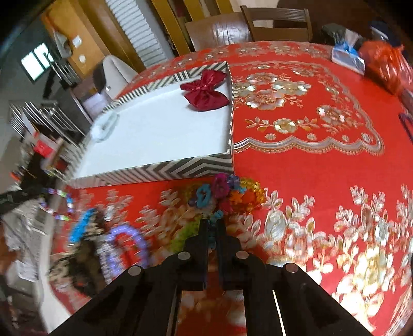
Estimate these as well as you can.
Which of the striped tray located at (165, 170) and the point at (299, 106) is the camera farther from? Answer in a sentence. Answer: Comparing the point at (299, 106) and the striped tray located at (165, 170), the more distant object is the point at (299, 106).
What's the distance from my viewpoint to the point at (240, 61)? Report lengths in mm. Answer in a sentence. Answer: From where the picture was taken, the point at (240, 61) is about 297 mm away.
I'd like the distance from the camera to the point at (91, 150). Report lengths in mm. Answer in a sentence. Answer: The estimated depth of the point at (91, 150) from the camera is 291 mm.
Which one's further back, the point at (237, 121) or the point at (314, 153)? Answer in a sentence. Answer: Of the two, the point at (237, 121) and the point at (314, 153), the farther is the point at (237, 121).
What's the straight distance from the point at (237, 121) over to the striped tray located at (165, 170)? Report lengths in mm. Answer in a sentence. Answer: The direct distance between the point at (237, 121) and the striped tray located at (165, 170) works out to 113 mm.
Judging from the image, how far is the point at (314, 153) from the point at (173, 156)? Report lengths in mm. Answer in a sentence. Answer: distance from the point at (314, 153) to the point at (173, 156) is roughly 168 mm
